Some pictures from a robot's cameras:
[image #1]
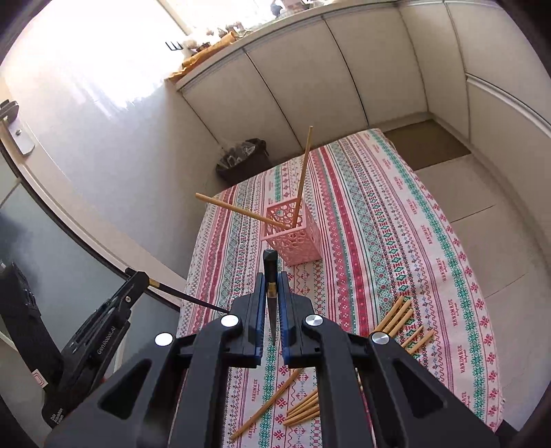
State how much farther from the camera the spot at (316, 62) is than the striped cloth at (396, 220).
Something like 406 mm.
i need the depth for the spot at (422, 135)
It's roughly 835 mm from the lens.
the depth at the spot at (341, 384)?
The spot at (341, 384) sits about 46 mm away.
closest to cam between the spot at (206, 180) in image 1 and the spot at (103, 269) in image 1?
The spot at (103, 269) in image 1 is in front.
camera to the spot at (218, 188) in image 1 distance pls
Roughly 999 mm from the viewpoint.
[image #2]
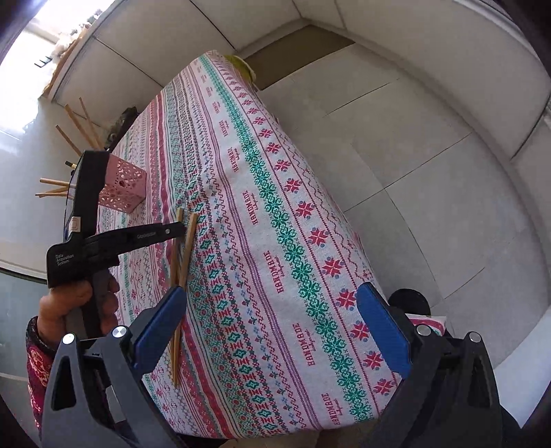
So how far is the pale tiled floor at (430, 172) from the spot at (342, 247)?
approx 435 mm
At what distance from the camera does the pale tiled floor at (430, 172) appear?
I'd estimate 402 mm.
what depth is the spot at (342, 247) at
I'd say 167 mm.
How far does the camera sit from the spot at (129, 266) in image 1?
That's 377 mm.
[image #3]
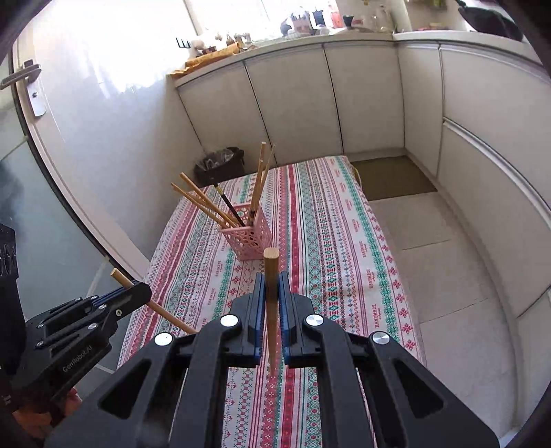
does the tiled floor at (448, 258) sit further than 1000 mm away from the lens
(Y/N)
N
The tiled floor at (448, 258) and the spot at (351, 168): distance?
About 513 mm apart.
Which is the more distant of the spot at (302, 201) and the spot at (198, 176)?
The spot at (198, 176) is further away.
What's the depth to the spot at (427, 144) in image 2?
That's 414 mm.
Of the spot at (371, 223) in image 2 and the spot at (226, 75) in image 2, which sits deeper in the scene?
The spot at (371, 223) in image 2 is deeper.
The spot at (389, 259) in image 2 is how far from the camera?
Looks like 419 mm.
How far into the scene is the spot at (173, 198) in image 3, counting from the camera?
861 mm, roughly.
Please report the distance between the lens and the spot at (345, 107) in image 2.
Somewhere near 545 mm.
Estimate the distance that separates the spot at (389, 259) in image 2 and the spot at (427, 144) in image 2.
About 325 mm apart.
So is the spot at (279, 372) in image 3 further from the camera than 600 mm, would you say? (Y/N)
N
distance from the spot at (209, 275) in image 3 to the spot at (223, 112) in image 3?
roughly 924 mm
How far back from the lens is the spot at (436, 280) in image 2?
Close to 356 mm.
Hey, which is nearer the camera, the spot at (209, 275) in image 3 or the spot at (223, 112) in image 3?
The spot at (209, 275) in image 3 is the nearer one.
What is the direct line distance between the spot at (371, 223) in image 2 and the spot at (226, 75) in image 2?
roughly 446 mm
